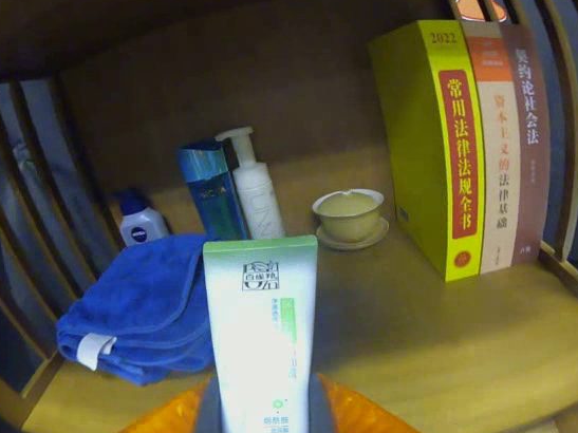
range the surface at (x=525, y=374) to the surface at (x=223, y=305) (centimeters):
24.8
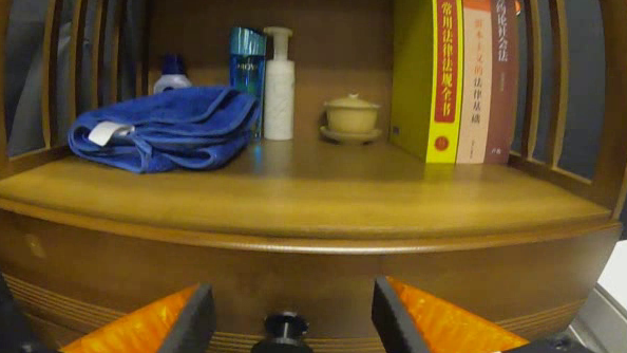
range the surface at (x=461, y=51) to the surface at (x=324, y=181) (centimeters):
25.8
